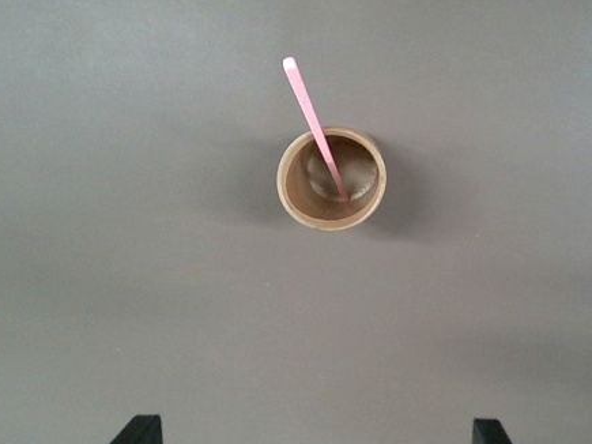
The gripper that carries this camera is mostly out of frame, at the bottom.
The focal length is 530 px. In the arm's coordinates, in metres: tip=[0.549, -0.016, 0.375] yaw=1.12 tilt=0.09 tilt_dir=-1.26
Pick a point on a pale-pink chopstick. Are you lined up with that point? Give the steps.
Pale-pink chopstick: at (291, 70)
Where the gripper would land: (367, 231)
Offset right in the picture ~ -0.036 m
Offset up in the picture ~ 0.132 m
Picture right, in the arm's axes = (cos(yaw), sin(yaw)) = (cos(1.12), sin(1.12)) = (0.436, 0.900)
Picture up, in the arm's axes = (-sin(yaw), cos(yaw)) = (-0.900, 0.436)
Move = offset right * picture right + offset up * picture up = -0.036 * (0.436, 0.900) + 0.132 * (-0.900, 0.436) = (-0.134, 0.025) m
Goal = tip + move = (0.549, -0.016) + (-0.134, 0.025) = (0.415, 0.009) m
Distance to move = sqrt((-0.134)**2 + 0.025**2) = 0.136 m
Lined up (within 0.02 m)? 0.136 >= 0.02, so no
